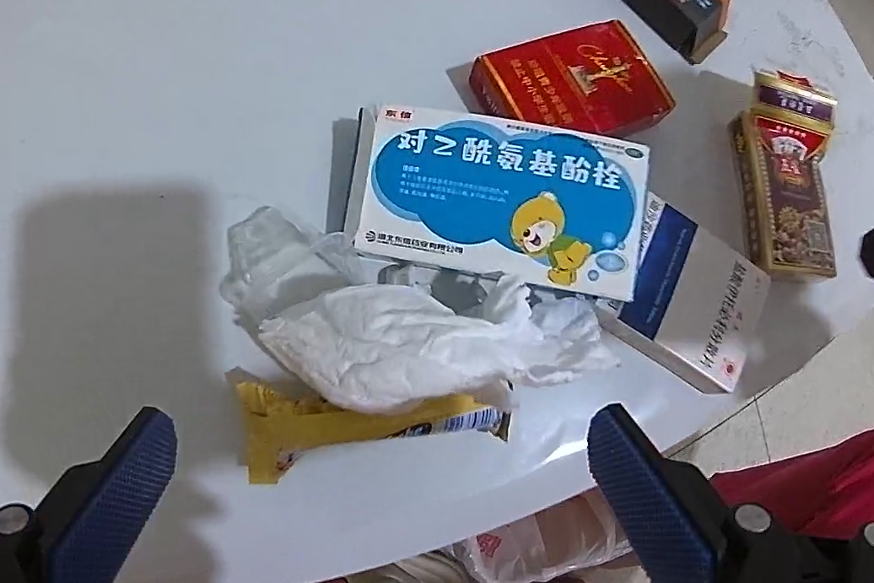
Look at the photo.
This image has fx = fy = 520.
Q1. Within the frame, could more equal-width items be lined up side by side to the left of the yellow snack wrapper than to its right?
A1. no

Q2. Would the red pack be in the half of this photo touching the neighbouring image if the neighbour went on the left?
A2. no

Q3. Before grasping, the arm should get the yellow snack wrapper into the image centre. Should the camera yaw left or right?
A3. left

